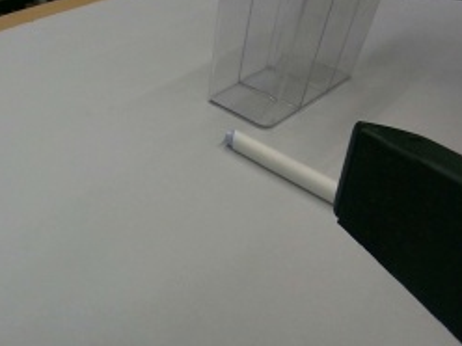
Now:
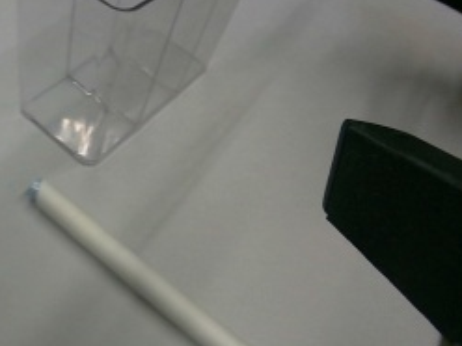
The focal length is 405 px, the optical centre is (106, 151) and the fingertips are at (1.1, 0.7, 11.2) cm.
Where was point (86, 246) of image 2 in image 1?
[275, 167]
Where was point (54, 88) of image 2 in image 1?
[231, 88]
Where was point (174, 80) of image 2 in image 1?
[323, 84]
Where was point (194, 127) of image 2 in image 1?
[346, 115]
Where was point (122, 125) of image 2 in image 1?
[288, 108]
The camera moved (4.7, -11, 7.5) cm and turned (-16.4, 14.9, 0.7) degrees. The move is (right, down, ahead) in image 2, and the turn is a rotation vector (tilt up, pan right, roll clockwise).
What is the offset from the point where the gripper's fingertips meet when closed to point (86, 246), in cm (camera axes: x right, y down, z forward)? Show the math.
In image 1: (275, 167)
Lens distortion: small
With the camera's turn undone = (275, 167) rotated by (16.4, -14.9, -0.7) degrees = (163, 50)
Shift in y = 50 - 246 = -196 px
Pixels from centre = 50 - 151 = -101 px
Depth = (focal length * move down - pixels from centre * move ahead) / shift = (405 * (-11) - (-101) * 7.5) / (-196) = (-4455 - (-757.5)) / (-196) = -3697.5 / (-196) = 18.9 cm
Right of the camera = (x - centre x) * depth / focal length = (86 - 106) * 18.9 / 405 = -0.9 cm
Down from the camera = (y - centre y) * depth / focal length = (246 - 151) * 18.9 / 405 = 4.4 cm
From the fingertips = (right, down, depth) - fingertips = (-0.9, 4.4, 18.9) - (1.1, 0.7, 11.2) = (-2.0, 3.7, 7.7) cm
Between the fingers? no
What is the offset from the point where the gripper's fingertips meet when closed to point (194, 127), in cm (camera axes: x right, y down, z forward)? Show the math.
In image 1: (346, 115)
Lens distortion: small
With the camera's turn undone = (346, 115) rotated by (16.4, -14.9, -0.7) degrees = (229, 0)
Shift in y = 0 - 127 = -127 px
Pixels from centre = 0 - 151 = -151 px
Depth = (focal length * move down - pixels from centre * move ahead) / shift = (405 * (-11) - (-151) * 7.5) / (-127) = (-4455 - (-1132.5)) / (-127) = -3322.5 / (-127) = 26.2 cm
Right of the camera = (x - centre x) * depth / focal length = (194 - 106) * 26.2 / 405 = 5.7 cm
Down from the camera = (y - centre y) * depth / focal length = (127 - 151) * 26.2 / 405 = -1.6 cm
From the fingertips = (right, down, depth) - fingertips = (5.7, -1.6, 26.2) - (1.1, 0.7, 11.2) = (4.6, -2.3, 15.0) cm
Between the fingers? no
